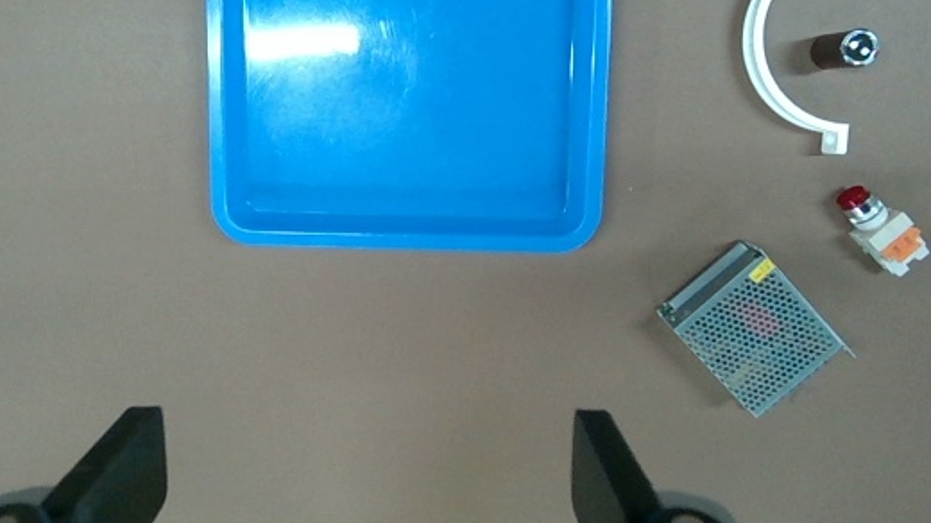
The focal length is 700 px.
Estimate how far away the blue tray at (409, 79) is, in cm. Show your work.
Real span ≈ 33.1 cm
Opposite edges: (210, 91), (606, 91)
Span in pixels = 606 − 210 = 396 px
Depth = focal length × real span / span in pixels = 700 × 33.1 / 396 = 58.5 cm
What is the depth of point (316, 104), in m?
0.611
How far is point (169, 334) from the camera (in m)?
0.643
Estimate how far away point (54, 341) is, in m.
0.648
